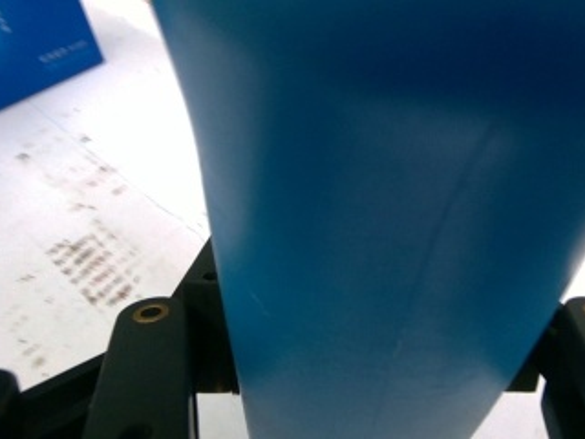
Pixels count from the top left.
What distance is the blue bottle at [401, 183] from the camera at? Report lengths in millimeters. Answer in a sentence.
From the lens, the blue bottle at [401, 183] is about 42 millimeters away.

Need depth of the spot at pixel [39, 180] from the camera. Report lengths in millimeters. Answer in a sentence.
In this image, the depth of the spot at pixel [39, 180] is roughly 330 millimeters.

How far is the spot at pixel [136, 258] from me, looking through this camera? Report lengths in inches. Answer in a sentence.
The spot at pixel [136, 258] lies at roughly 10.9 inches from the camera.

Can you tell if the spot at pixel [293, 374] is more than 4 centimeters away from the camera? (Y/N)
Y

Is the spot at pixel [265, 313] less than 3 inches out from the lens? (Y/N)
Y

